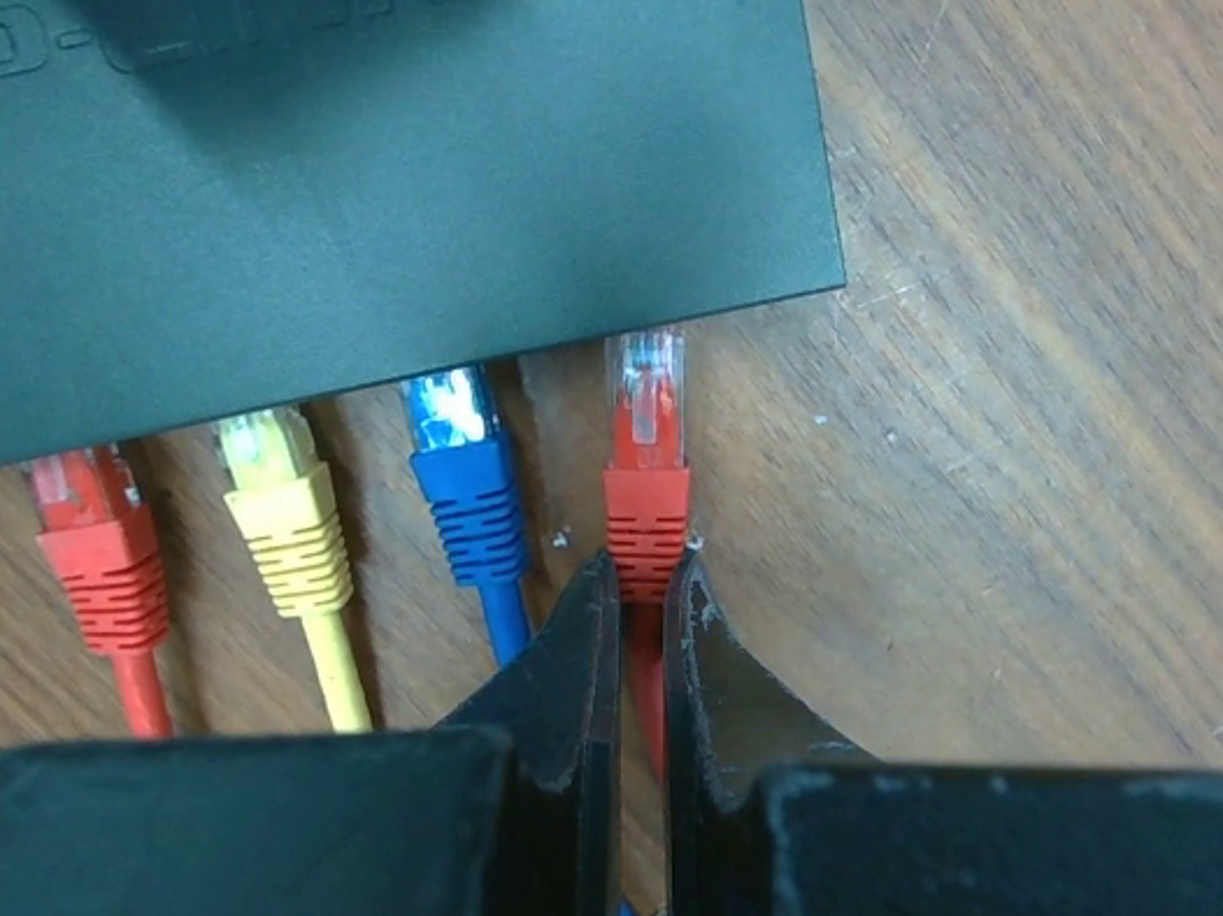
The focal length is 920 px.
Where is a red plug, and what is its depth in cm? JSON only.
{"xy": [98, 540], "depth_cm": 13.5}
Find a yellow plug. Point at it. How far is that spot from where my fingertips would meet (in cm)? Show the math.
Where the fingertips would meet: at (642, 578), depth ≈ 14.9 cm
Yellow plug: at (284, 505), depth ≈ 13.5 cm
Forward = object depth - fingertip depth = 13.5 - 14.9 = -1.4 cm
Right of the fingertips ≈ -5.3 cm
Down from the fingertips ≈ -1.2 cm
Total distance = √(forward² + right² + down²) = √((-1.4)² + (-5.3)² + (-1.2)²) = 5.6 cm
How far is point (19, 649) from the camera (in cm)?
15.7
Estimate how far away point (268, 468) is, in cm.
13.3
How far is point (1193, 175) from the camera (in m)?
0.138
